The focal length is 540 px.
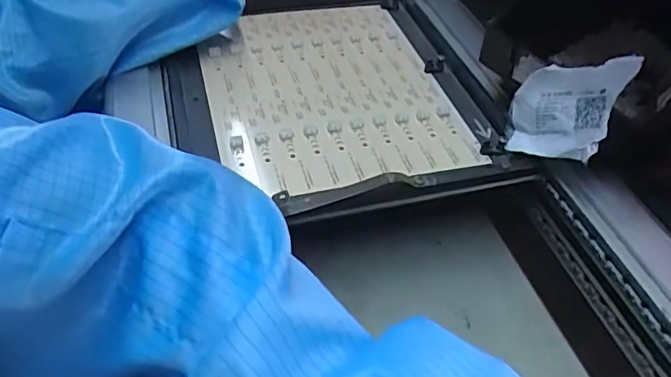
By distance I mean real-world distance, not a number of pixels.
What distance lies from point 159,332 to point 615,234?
12.35 inches

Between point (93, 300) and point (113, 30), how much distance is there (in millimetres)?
275

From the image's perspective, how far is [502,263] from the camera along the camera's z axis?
48.8cm

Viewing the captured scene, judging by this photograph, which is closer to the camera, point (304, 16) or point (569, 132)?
point (569, 132)

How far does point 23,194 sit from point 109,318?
0.227 feet

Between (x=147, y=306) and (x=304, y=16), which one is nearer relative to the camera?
(x=147, y=306)

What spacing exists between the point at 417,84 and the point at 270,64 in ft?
0.47

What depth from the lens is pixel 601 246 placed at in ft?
1.26

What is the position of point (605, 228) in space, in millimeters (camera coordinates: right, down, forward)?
(193, 29, 383)

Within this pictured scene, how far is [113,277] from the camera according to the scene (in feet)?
0.75

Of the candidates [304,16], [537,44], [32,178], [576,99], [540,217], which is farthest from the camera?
[304,16]

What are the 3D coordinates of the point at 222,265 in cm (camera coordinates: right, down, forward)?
(-4.5, 3.0, 21.1)

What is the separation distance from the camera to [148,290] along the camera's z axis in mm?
216

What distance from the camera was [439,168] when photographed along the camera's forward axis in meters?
0.43

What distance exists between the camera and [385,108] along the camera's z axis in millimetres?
479

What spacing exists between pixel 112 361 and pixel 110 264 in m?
0.05

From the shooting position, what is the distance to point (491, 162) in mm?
437

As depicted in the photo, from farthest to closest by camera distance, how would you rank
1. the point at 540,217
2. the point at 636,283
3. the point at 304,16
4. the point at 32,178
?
the point at 304,16
the point at 540,217
the point at 636,283
the point at 32,178

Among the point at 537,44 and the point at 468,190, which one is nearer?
the point at 468,190

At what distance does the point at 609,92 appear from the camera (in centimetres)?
37.1

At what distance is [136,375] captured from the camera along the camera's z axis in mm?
238

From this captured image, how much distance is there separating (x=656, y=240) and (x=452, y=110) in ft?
0.63

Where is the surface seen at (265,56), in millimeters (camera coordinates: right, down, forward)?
(-68, -129, 526)
